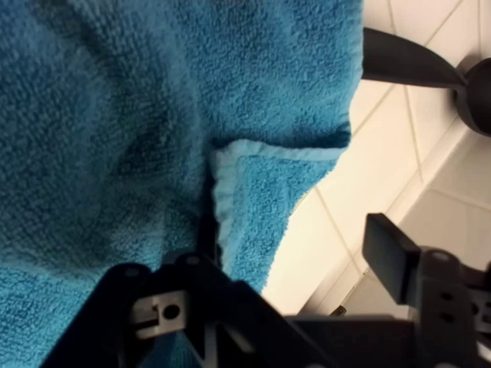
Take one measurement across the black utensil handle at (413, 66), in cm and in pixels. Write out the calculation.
True span: about 2.4 cm
Opposite edges: (411, 84), (416, 44)
Span in pixels = sqrt((416 - 411)^2 + (84 - 44)^2) = 40 px
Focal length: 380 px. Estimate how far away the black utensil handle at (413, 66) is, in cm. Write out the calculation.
Depth = focal length * true span / span in pixels = 380 * 2.4 / 40 = 22.8 cm
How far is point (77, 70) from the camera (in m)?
0.116
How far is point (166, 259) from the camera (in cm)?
16.7
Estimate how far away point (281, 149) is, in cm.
18.8
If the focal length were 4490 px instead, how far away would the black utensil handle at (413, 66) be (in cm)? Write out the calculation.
Depth = focal length * true span / span in pixels = 4490 * 2.4 / 40 = 269.4 cm
